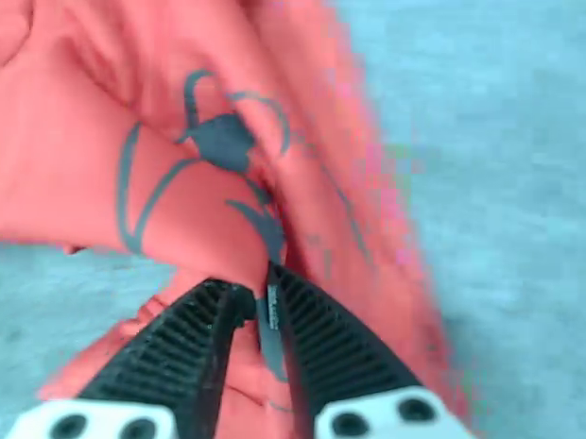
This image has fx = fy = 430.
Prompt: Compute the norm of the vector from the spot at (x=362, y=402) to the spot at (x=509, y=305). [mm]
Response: 136 mm.

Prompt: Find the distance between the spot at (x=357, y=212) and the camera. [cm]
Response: 16.6 cm.

